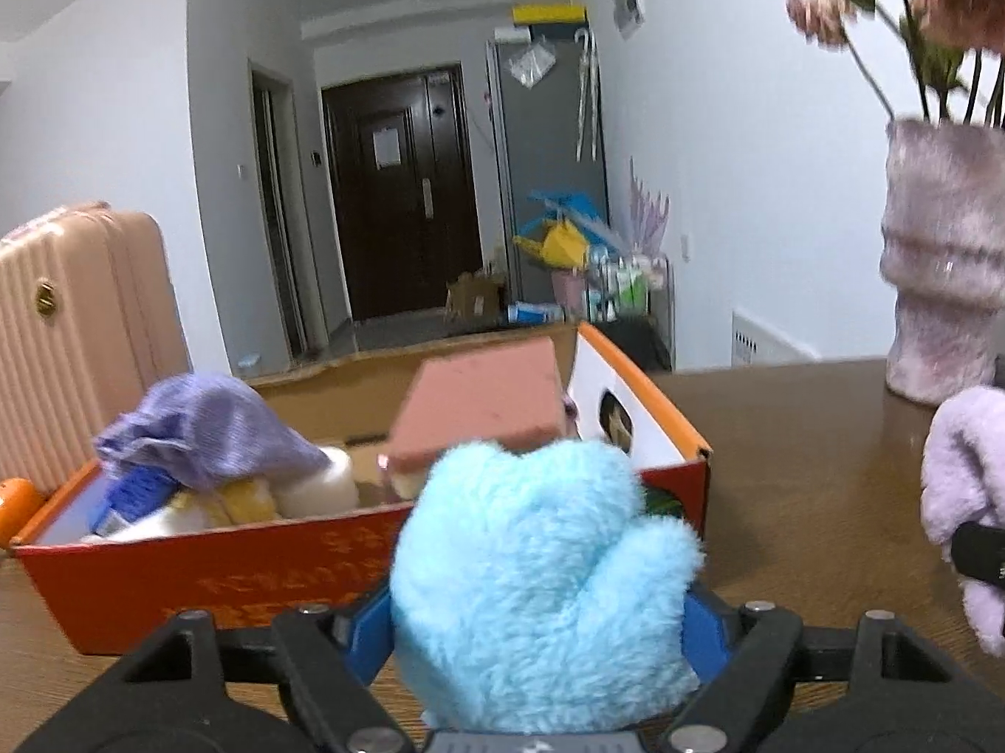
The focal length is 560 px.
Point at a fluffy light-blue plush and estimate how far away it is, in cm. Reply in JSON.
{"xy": [543, 580], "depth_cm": 12.5}
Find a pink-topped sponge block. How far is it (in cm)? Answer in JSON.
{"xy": [484, 410], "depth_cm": 22.7}
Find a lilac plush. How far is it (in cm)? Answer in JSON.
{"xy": [1000, 484], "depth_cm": 13.4}
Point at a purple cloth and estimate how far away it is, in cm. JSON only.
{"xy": [203, 432], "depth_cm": 23.1}
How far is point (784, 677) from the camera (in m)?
0.077
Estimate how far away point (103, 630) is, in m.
0.198
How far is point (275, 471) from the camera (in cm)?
28.3
